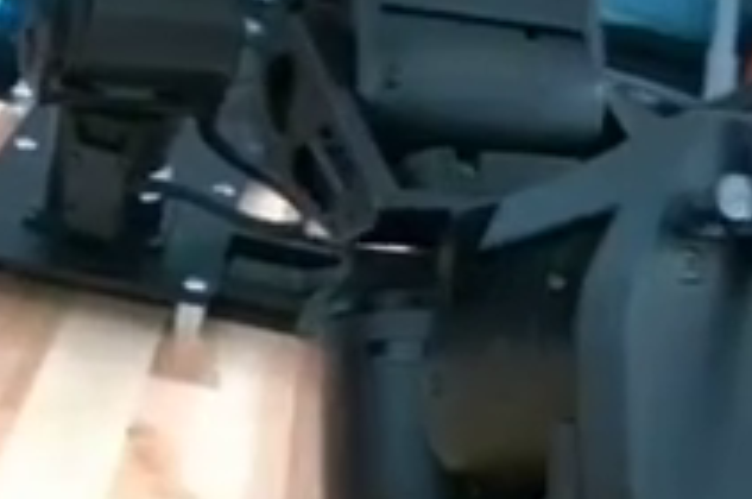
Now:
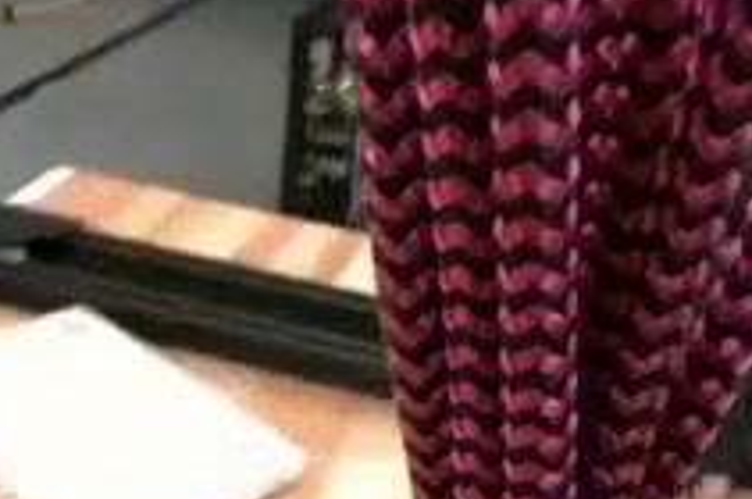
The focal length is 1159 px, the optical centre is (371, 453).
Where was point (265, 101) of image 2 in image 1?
out of view
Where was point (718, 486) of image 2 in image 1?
[193, 317]
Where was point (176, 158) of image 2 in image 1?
out of view
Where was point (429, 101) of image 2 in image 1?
moved
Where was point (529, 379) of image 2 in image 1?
moved
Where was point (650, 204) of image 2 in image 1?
moved
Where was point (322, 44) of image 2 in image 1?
out of view
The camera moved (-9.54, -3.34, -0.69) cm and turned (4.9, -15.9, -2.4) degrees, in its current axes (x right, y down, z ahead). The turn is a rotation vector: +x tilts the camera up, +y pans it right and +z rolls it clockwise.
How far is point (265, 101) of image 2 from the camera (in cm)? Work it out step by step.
Same point in image 1: out of view, so can't triangulate
Depth ≈ 350.5 cm
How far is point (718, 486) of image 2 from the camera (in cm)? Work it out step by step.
Same point in image 1: (193, 317)
Lens distortion: small
Corrected for the turn = (193, 317) rotated by (-4.9, 15.9, 2.4) degrees = (521, 417)
Disparity in x = 521 - 718 = -197 px
Pixels from centre = 521 - 371 = 150 px
Depth = (focal length * move right - pixels from centre * move ahead) / disparity = (1159 * (-9.54) - 150 * (-0.69)) / (-197) = (-11056.86 - (-103.5)) / (-197) = -10953.36 / (-197) = 55.6 cm
